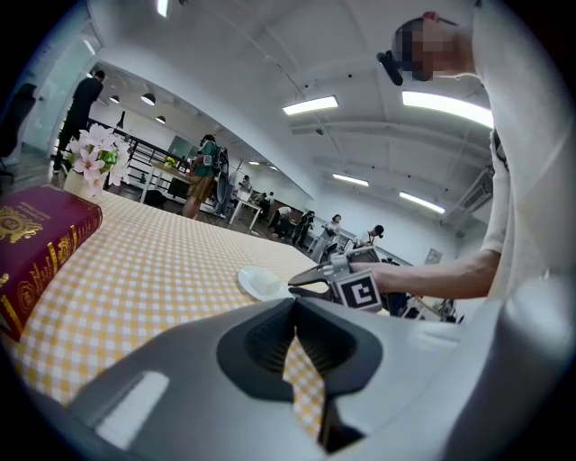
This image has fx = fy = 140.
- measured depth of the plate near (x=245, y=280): 0.33 m.
